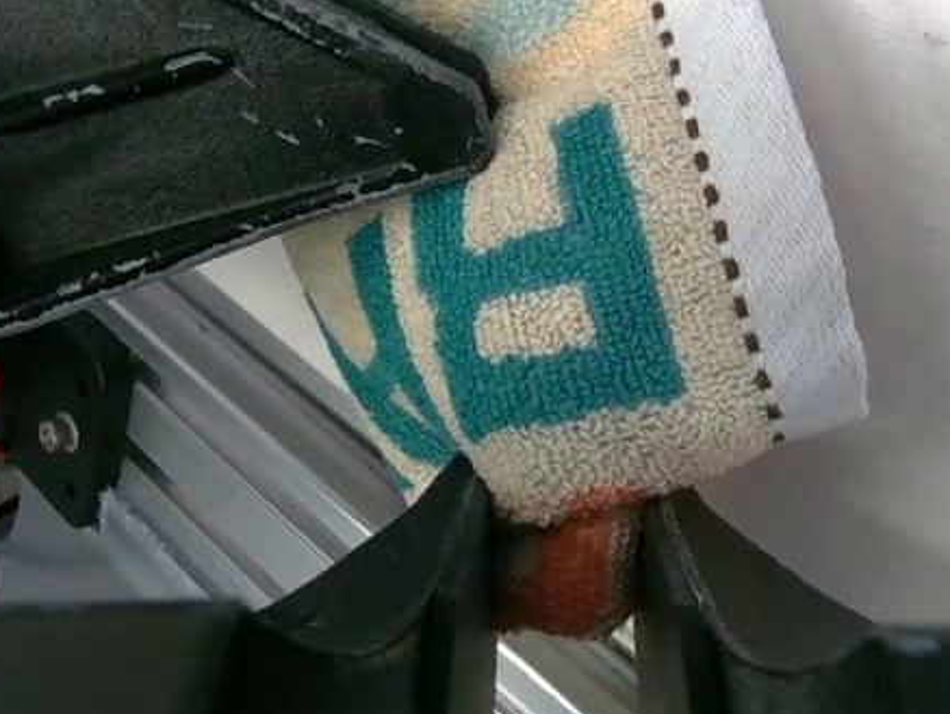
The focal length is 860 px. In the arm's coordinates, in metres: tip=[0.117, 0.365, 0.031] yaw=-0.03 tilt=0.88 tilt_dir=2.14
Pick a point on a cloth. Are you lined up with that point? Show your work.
Cloth: pixel (606, 317)
Where the gripper would land if it went straight down: (634, 432)
Offset right in the picture ≈ 0.024 m (as if seen from straight overhead; perspective puts the point's pixel left of the landing spot)
Offset up in the picture ≈ 0.030 m
Picture right, in the arm's axes = (cos(yaw), sin(yaw)) = (cos(-0.03), sin(-0.03)) = (1.000, -0.030)
Picture up, in the arm's axes = (-sin(yaw), cos(yaw)) = (0.030, 1.000)
Move = offset right × picture right + offset up × picture up = 0.024 × (1.000, -0.030) + 0.030 × (0.030, 1.000) = (0.025, 0.029) m
Goal = tip + move = (0.117, 0.365) + (0.025, 0.029) = (0.142, 0.394) m
Length of the move = √(0.025² + 0.029²) = 0.038 m
Lined up (within 0.02 m)? 0.038 ≥ 0.02, so no
